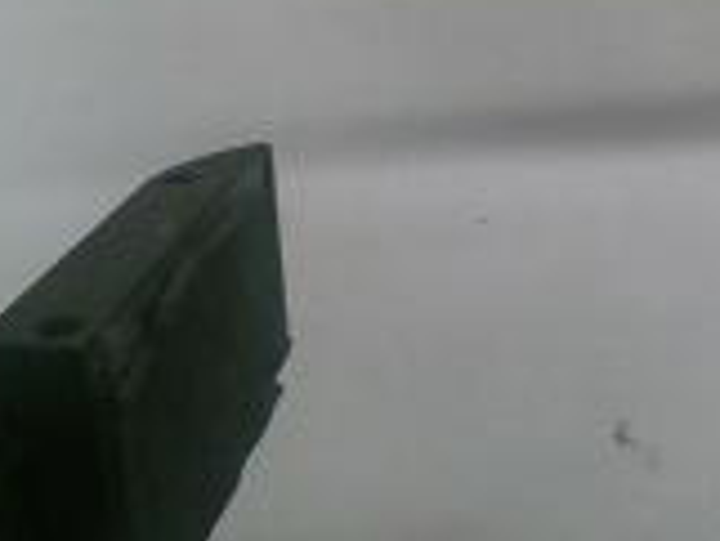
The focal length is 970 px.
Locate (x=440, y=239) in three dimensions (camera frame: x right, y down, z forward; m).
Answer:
(0.013, -0.005, 0.156)

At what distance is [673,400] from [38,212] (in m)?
0.10

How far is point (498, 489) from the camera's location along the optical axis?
0.423ft

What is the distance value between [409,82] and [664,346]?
7.1 centimetres

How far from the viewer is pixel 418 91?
17.9cm

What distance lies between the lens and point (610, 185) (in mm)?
163

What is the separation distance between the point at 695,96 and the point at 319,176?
74mm

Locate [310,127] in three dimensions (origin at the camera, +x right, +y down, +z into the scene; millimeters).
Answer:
(-8, -25, 173)

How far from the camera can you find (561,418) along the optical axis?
0.444 feet

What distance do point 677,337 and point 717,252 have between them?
0.065 ft

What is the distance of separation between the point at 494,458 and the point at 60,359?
77mm

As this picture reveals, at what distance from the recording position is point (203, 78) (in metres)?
0.18

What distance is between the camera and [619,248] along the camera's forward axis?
154mm

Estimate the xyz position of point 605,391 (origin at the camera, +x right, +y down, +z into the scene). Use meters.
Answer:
(0.036, 0.017, 0.137)

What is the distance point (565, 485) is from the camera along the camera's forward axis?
0.13 meters

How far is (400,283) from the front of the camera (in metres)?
0.15

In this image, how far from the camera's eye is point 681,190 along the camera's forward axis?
16.2cm
